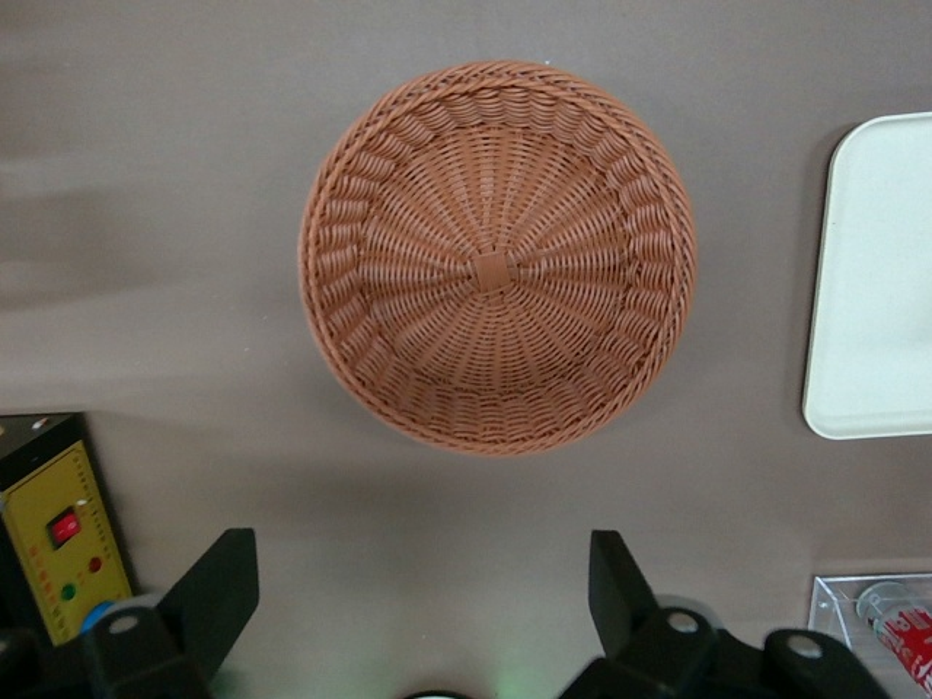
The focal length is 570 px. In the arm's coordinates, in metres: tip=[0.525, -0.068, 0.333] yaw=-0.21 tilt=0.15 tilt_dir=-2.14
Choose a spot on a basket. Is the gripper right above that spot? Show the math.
Basket: at (495, 255)
Where the gripper would land: (472, 304)
Error right in the picture ≈ 0.019 m
Error up in the picture ≈ 0.041 m
Picture right, in the arm's axes = (cos(yaw), sin(yaw)) = (cos(-0.21), sin(-0.21)) = (0.978, -0.208)
Picture up, in the arm's axes = (-sin(yaw), cos(yaw)) = (0.208, 0.978)
Move = error right · picture right + error up · picture up = 0.019 · (0.978, -0.208) + 0.041 · (0.208, 0.978) = (0.027, 0.036) m
Goal = tip + move = (0.525, -0.068) + (0.027, 0.036) = (0.552, -0.032) m
Distance to move = √(0.027² + 0.036²) = 0.045 m
Lined up (within 0.02 m)? 0.045 ≥ 0.02, so no
